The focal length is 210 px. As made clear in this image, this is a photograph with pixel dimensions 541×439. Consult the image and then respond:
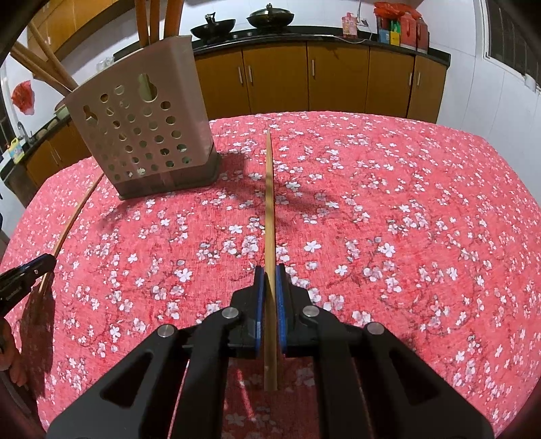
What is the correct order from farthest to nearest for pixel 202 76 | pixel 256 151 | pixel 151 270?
1. pixel 202 76
2. pixel 256 151
3. pixel 151 270

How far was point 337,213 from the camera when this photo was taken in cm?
15.9

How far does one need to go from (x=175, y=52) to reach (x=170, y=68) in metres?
0.013

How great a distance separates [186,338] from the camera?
0.068 metres

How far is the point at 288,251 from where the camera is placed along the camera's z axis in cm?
14.1

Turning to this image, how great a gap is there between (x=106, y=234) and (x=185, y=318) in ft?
0.450

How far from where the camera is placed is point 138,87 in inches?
4.42

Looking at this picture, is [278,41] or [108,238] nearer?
[108,238]

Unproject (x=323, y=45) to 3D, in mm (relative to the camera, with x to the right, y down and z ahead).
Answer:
(312, -1023, 874)

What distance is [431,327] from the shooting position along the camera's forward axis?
0.292ft

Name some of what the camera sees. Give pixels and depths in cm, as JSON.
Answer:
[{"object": "perforated beige utensil holder", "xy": [141, 135], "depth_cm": 14.8}]

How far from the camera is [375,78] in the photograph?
1014mm

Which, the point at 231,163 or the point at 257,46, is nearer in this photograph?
the point at 231,163

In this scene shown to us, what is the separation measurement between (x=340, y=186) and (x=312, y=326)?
5.36 inches

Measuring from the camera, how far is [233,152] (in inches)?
9.11

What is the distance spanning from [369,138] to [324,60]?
1.128 meters

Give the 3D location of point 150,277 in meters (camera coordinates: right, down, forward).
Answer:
(-0.090, 0.044, 0.134)

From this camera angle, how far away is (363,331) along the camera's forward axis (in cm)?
6.6
